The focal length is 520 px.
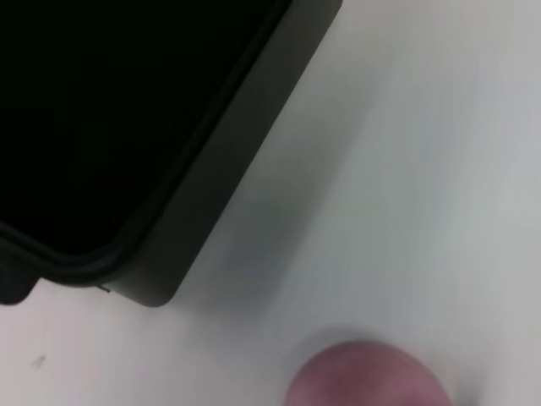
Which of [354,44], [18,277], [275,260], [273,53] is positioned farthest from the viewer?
[354,44]

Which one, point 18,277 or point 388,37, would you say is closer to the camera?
point 18,277

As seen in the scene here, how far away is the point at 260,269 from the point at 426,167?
0.302ft

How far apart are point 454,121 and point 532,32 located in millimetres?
67

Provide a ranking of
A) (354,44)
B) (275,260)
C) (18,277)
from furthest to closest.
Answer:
(354,44) → (275,260) → (18,277)

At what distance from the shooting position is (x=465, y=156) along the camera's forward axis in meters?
0.250

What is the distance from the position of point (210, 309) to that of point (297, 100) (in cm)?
10.7

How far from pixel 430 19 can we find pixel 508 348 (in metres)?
0.163

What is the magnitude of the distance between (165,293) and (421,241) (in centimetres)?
11.6

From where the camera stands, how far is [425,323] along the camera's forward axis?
0.228m

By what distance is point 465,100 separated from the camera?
25.8 centimetres

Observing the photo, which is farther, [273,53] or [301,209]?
[301,209]

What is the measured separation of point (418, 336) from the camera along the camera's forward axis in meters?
0.226

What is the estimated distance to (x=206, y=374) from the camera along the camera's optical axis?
0.219 meters

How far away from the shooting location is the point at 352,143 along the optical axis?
0.249 metres

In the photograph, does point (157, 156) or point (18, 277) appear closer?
point (18, 277)

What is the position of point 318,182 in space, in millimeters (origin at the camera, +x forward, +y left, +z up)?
(243, -29, 7)

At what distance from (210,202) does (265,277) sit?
52mm

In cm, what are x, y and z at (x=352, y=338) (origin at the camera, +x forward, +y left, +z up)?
(22.5, -4.1, -6.0)

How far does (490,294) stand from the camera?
0.233m

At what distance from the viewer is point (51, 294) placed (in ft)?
0.745

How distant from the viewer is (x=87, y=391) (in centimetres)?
21.6

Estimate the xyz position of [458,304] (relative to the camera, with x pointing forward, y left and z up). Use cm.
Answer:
(23.1, -8.8, -4.7)
